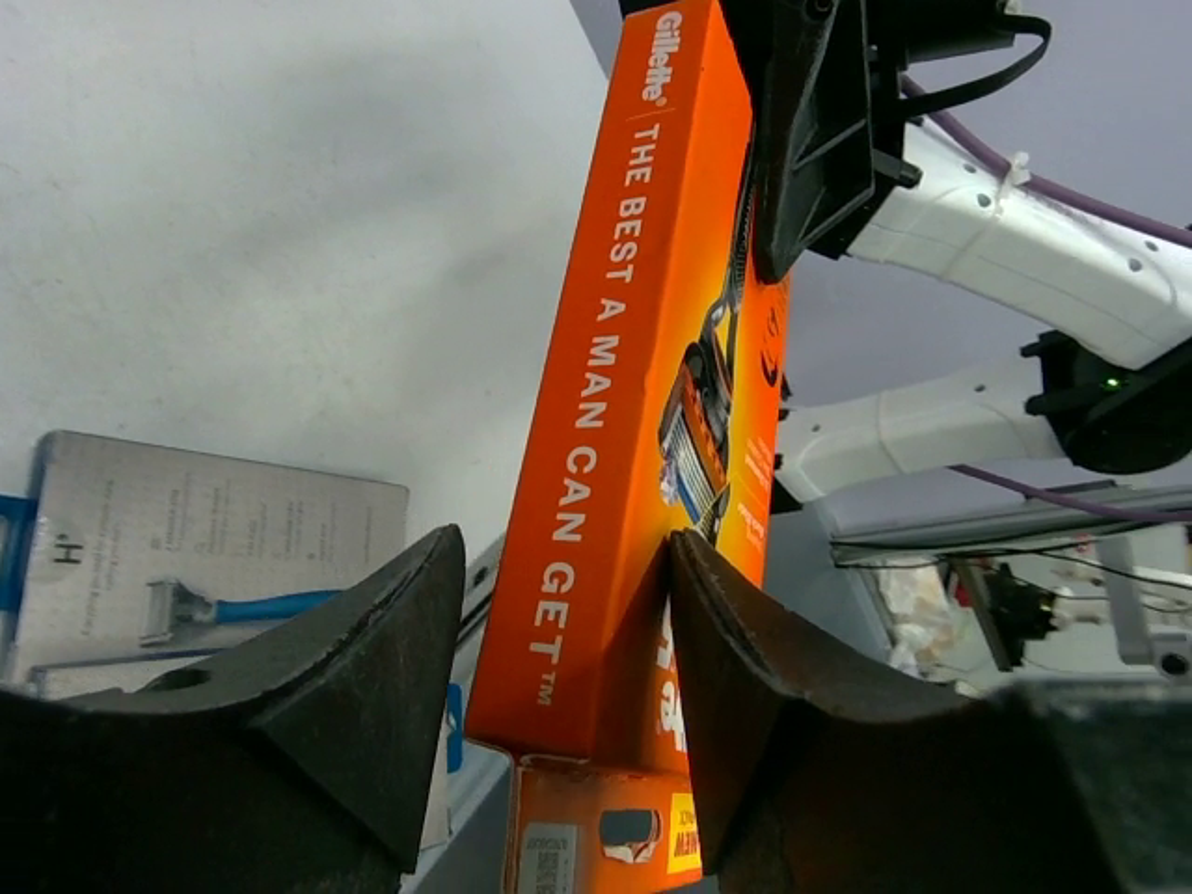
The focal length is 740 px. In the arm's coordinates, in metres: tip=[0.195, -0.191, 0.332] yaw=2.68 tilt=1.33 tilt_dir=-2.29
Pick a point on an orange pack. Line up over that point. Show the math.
Orange pack: at (656, 414)
Where the gripper would land: (140, 624)
Error right in the image ~ -0.006 m, ignoring height (the point only appears right of the landing spot because of the viewpoint)
Error up in the image ~ 0.018 m
Image right, in the arm's axes = (cos(yaw), sin(yaw)) = (cos(2.68), sin(2.68)) = (-0.895, 0.445)
Image up, in the arm's axes = (-sin(yaw), cos(yaw)) = (-0.445, -0.895)
Move = error right * image right + error up * image up = -0.006 * (-0.895, 0.445) + 0.018 * (-0.445, -0.895) = (-0.003, -0.019) m
Goal = tip + move = (0.195, -0.191) + (-0.003, -0.019) = (0.192, -0.210) m
Length of the move = sqrt((-0.003)**2 + (-0.019)**2) = 0.019 m
Lined up before the move (within 0.02 m)? 0.019 < 0.02, so yes
